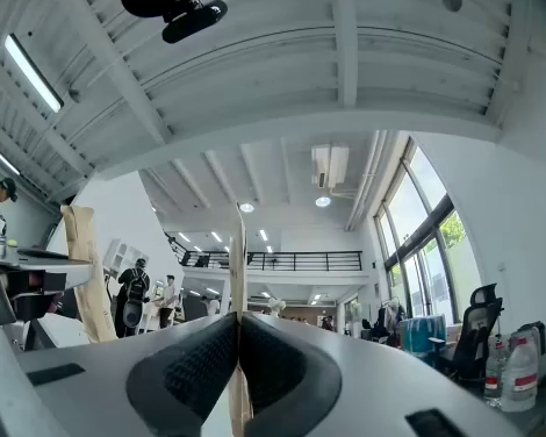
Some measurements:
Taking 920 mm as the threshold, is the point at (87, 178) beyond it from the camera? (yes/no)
Yes
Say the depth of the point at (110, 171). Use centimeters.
176.7 cm
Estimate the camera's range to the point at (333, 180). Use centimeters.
534.8 cm
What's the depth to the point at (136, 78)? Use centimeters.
110.5 cm
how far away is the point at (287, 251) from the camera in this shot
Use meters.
6.520 m
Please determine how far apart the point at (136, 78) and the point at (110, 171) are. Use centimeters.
135.1 cm
